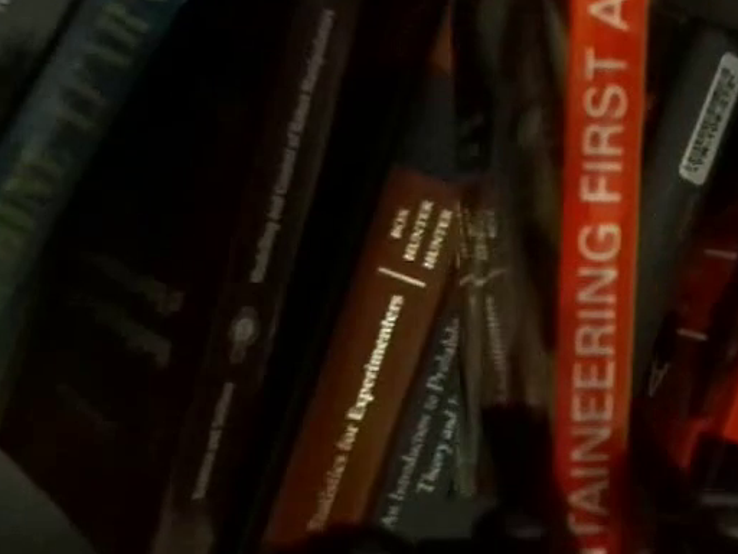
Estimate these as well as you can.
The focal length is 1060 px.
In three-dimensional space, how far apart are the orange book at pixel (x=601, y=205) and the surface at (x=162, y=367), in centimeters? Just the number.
21.5

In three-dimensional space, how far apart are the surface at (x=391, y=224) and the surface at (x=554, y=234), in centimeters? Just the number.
17.4

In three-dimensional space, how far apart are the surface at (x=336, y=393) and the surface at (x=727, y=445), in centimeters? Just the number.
13.3

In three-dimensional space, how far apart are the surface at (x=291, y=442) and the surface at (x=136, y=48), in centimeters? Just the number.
12.1

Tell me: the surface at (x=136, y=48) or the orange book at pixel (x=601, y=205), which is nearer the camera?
orange book at pixel (x=601, y=205)

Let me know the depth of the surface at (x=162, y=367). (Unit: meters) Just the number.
0.328

